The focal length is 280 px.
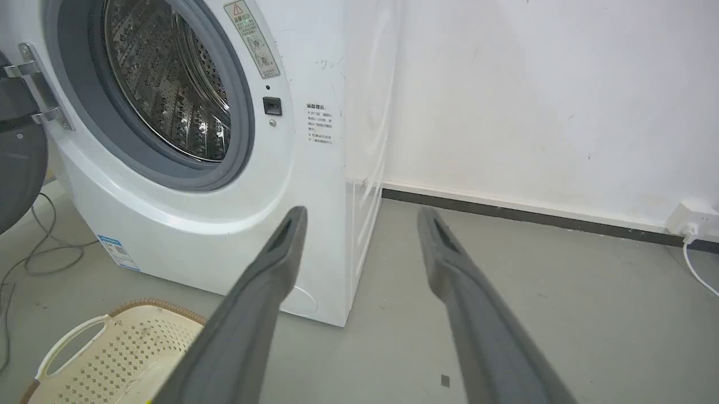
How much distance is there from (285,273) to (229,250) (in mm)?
484

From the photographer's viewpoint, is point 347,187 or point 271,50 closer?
point 271,50

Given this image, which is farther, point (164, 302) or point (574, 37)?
point (574, 37)

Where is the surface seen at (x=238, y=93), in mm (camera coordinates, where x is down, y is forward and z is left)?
(-135, 339, 149)

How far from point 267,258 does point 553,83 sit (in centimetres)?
83.3

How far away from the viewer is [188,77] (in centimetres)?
61.7

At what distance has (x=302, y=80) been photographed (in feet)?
0.96

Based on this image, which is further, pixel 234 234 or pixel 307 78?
pixel 234 234

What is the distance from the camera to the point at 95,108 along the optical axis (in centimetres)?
44.0

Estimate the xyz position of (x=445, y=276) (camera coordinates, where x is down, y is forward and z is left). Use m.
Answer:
(0.023, 0.085, -0.026)

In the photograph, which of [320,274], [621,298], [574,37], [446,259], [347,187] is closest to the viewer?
[446,259]

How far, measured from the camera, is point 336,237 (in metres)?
0.42

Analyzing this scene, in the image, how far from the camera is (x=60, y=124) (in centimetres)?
44.5

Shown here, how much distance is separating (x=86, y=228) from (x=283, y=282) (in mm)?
1119

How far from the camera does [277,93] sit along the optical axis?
33.0cm

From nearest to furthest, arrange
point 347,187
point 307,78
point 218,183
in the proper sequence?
1. point 307,78
2. point 347,187
3. point 218,183

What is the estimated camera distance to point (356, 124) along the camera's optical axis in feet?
1.21

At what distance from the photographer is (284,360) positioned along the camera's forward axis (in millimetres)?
555

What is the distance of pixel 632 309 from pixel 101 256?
4.579 feet

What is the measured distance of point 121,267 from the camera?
2.355 ft

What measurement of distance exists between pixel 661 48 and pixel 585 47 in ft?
0.52

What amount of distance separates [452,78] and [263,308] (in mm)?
784

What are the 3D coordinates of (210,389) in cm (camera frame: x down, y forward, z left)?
(3.7, 5.3, 2.9)
